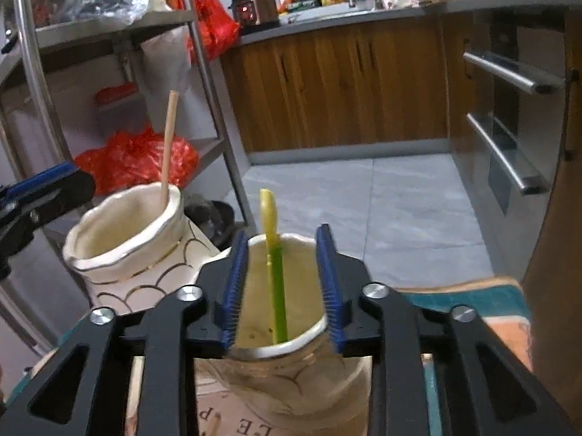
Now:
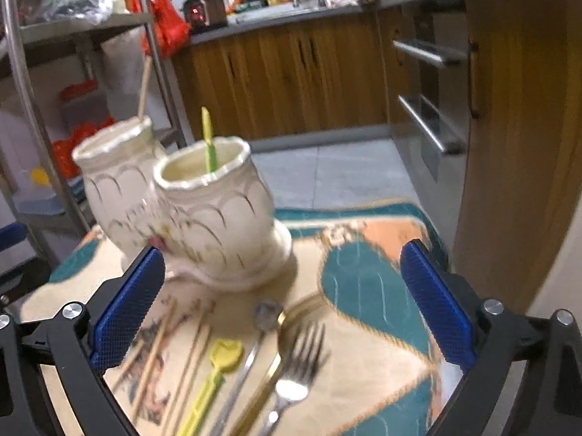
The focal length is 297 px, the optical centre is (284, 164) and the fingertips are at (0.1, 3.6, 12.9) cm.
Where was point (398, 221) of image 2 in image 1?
[503, 321]
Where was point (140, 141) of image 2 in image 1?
[163, 241]
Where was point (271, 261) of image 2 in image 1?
[350, 404]
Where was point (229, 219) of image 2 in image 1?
[306, 387]
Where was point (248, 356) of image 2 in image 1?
out of view
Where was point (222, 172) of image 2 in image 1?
[302, 341]
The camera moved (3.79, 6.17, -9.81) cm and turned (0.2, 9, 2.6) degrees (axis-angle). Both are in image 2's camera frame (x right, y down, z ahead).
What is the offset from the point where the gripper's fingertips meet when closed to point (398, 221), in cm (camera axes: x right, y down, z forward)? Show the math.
In image 1: (503, 321)
Lens distortion: too large to triangulate
Depth by eye ≈ 28.4 cm
Right of the camera ≈ 11.7 cm
Down from the camera ≈ 5.9 cm
Offset = (right, down, depth) − fingertips = (11.7, 5.9, 28.4) − (0.1, 3.6, 12.9) = (11.6, 2.3, 15.5) cm
Would closing now pinch that exact spot? no
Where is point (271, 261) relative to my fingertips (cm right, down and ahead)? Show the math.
In image 1: (350, 404)
Lens distortion: too large to triangulate
Depth by eye ≈ 24.2 cm
Right of the camera ≈ -1.1 cm
Down from the camera ≈ 8.3 cm
Offset = (right, down, depth) − fingertips = (-1.1, 8.3, 24.2) − (0.1, 3.6, 12.9) = (-1.2, 4.7, 11.3) cm
Would closing now pinch that exact spot? no
